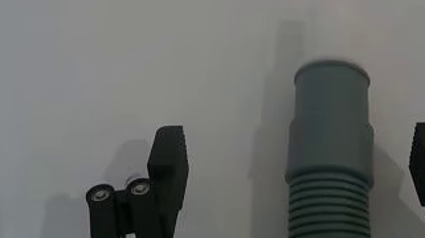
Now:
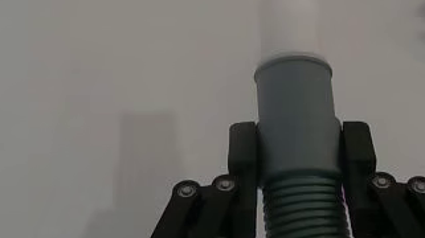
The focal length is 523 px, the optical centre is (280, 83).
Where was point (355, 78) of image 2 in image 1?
out of view
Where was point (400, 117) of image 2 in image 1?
out of view
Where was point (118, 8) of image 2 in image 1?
out of view
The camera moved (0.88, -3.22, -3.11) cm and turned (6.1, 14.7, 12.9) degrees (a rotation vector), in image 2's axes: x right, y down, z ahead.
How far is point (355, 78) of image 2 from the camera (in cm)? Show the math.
In image 1: out of view, so can't triangulate
Depth ≈ 28.6 cm
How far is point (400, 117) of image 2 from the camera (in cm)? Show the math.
In image 1: out of view, so can't triangulate
Depth ≈ 27.4 cm
